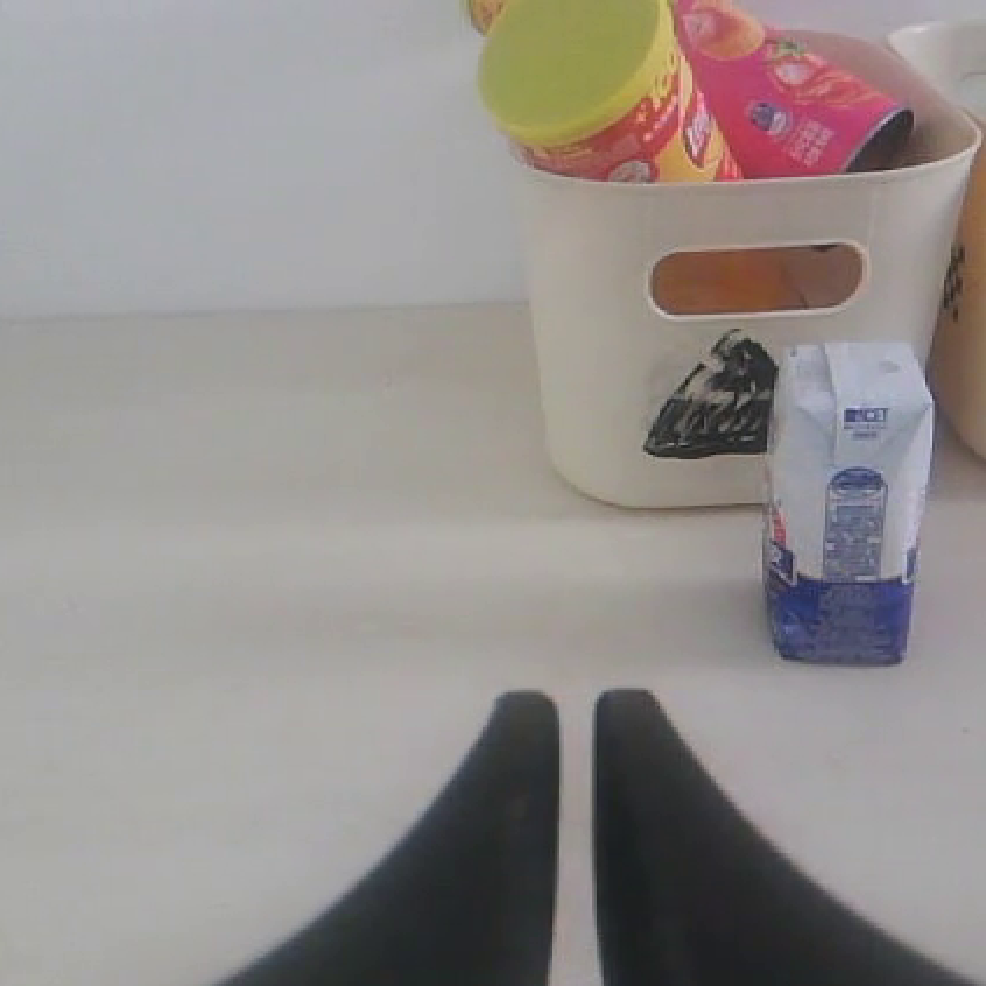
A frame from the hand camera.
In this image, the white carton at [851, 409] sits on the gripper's right.
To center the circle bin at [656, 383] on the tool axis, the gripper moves 2.8 cm to the right and 3.9 cm down.
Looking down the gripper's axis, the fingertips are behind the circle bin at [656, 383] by 33.3 cm.
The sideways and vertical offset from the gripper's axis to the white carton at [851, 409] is 8.0 cm to the right and 2.2 cm down.
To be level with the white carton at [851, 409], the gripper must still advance 23.3 cm.
